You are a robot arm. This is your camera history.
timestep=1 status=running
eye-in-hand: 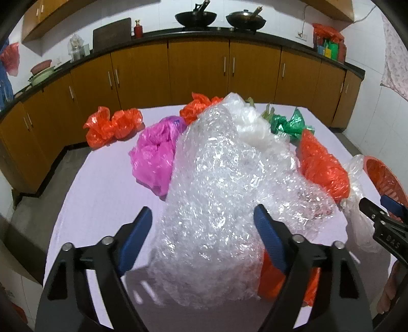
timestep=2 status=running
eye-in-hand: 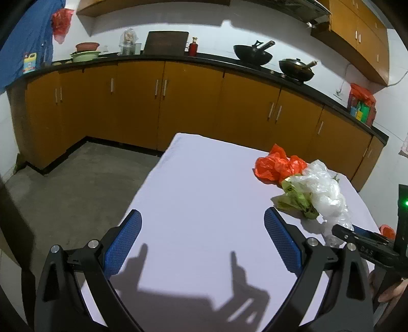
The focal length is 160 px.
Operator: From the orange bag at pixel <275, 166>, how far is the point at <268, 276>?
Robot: 20.8 centimeters
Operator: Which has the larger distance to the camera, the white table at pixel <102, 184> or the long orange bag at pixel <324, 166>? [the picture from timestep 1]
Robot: The white table
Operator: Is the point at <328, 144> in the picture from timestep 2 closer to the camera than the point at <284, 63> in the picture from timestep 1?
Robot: No
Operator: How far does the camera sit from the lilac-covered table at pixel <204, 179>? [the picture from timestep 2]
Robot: 27.9 centimeters
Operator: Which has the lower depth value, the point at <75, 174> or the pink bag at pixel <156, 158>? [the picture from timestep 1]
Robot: The pink bag at pixel <156, 158>
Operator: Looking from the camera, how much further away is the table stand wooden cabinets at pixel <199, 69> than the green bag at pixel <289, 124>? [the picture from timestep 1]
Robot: 58.3 centimeters
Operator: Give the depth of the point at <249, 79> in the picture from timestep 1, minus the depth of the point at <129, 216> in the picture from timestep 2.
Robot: 83.4 centimeters
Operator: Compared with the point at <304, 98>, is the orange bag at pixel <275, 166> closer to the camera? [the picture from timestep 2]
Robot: Yes
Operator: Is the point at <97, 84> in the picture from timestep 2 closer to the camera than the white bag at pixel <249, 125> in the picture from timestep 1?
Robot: No
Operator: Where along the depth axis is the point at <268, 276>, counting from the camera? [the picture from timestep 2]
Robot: 14.3 centimeters
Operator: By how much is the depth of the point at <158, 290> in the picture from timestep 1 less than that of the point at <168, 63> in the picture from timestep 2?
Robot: 72.3 centimeters
